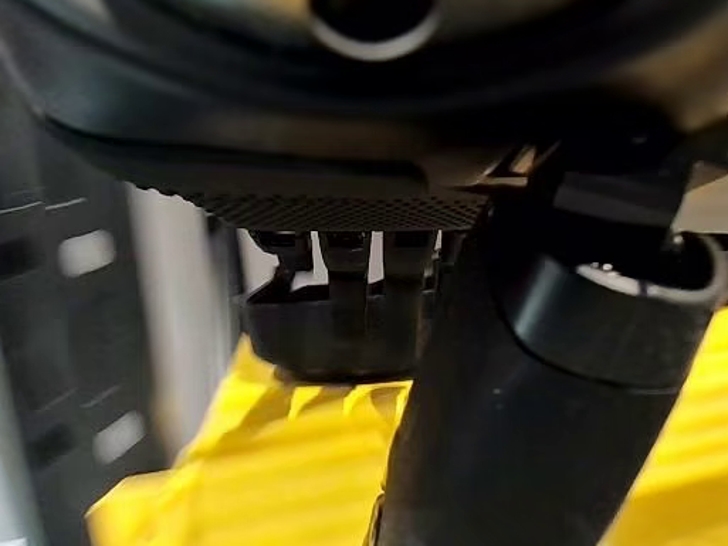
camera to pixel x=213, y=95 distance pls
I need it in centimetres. It's 5.0cm away.
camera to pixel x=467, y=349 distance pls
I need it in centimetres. It's 6.4cm away.
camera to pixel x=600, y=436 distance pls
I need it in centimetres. It's 5.9cm away.
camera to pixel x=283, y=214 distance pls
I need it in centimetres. It's 8.0cm away.
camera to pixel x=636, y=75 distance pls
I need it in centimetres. It's 4.6cm away.
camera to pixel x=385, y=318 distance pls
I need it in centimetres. It's 15.8cm away.
